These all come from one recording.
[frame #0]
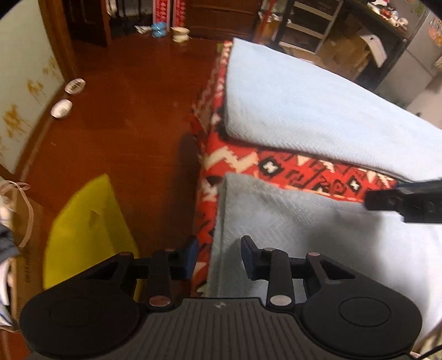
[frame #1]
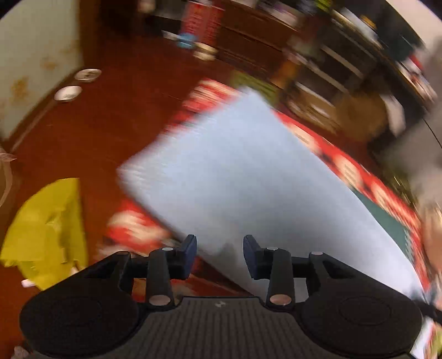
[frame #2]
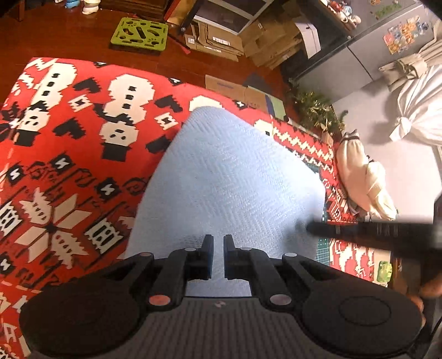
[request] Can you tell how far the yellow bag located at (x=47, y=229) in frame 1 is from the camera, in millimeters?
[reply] 401 mm
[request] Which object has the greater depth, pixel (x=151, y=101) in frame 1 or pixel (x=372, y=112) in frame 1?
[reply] pixel (x=372, y=112) in frame 1
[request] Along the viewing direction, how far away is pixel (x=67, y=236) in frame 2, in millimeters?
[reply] 178 mm
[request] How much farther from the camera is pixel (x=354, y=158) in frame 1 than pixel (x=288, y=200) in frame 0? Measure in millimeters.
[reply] 1126 mm
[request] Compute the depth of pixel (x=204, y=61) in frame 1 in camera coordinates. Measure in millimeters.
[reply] 1298 mm
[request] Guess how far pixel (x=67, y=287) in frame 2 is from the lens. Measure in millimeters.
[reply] 54 mm
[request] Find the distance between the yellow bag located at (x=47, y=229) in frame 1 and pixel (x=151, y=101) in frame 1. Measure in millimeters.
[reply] 821 mm
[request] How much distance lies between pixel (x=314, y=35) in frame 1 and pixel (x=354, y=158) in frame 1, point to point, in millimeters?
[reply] 931 mm
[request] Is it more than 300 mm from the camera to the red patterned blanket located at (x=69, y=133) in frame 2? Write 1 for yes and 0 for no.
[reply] 0
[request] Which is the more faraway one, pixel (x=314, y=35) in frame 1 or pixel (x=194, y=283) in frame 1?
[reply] pixel (x=314, y=35) in frame 1
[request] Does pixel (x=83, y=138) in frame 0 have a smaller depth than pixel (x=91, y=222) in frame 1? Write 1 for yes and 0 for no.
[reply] 0
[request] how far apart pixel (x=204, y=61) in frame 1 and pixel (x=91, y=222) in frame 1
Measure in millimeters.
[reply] 1308 mm
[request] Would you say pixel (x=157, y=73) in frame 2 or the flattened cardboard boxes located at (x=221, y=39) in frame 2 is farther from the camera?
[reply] the flattened cardboard boxes located at (x=221, y=39) in frame 2
